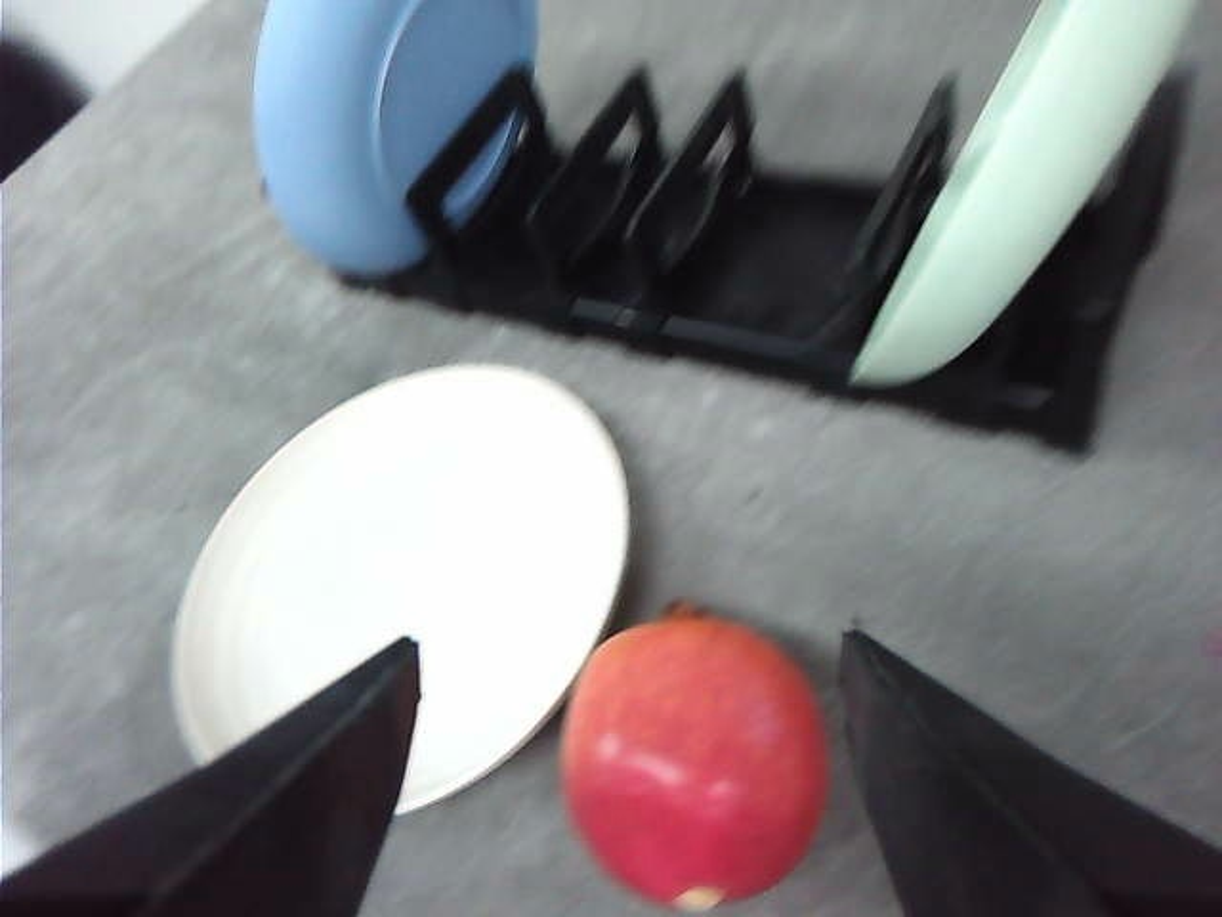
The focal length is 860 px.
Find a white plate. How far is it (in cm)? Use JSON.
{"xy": [447, 511], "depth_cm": 38.7}
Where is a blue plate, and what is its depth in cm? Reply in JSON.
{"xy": [367, 85], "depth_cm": 34.5}
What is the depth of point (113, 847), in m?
0.073
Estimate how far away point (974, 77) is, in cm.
44.2
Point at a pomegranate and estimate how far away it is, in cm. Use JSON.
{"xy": [694, 746], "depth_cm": 22.5}
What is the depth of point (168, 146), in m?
0.690
